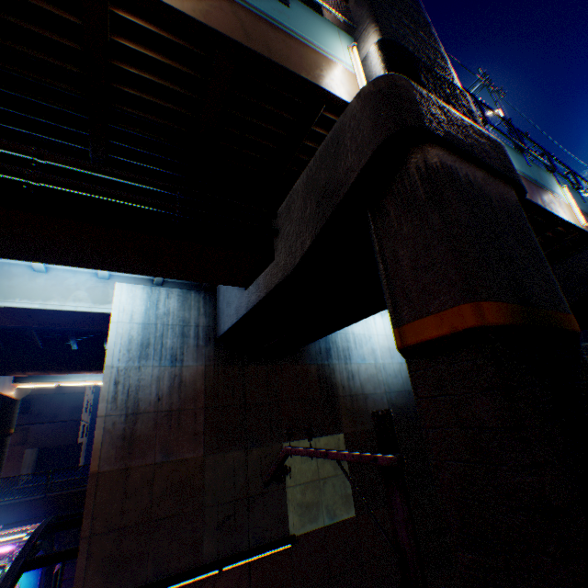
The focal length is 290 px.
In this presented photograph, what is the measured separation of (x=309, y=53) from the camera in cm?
553

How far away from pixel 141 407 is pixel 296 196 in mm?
8273

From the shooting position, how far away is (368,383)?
48.0 feet

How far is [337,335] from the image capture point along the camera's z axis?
14773 millimetres

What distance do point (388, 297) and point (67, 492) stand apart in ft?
70.4

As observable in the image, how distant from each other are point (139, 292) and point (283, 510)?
373 inches

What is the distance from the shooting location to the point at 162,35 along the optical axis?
454cm

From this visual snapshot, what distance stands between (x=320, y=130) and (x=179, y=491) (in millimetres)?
11028

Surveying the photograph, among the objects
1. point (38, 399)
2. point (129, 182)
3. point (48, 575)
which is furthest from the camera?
point (38, 399)

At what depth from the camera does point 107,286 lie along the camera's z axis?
10.5 metres

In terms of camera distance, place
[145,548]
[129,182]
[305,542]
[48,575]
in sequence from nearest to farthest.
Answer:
[129,182]
[145,548]
[305,542]
[48,575]

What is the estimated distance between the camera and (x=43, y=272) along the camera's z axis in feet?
31.7

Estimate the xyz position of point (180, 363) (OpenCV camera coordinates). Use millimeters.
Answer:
(-4122, 2520, 10680)

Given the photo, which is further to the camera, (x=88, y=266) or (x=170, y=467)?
(x=170, y=467)

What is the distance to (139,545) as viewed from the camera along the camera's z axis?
834 cm

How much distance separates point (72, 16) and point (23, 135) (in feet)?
8.67

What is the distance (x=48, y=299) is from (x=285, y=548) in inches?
452

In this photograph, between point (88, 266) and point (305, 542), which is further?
point (305, 542)

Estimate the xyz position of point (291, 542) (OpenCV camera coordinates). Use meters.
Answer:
(-0.07, 7.32, 8.66)

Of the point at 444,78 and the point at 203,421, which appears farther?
the point at 203,421

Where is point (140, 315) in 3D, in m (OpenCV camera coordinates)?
(-5.55, 0.78, 10.61)

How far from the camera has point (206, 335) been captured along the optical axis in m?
11.5

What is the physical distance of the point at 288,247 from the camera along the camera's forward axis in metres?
7.11
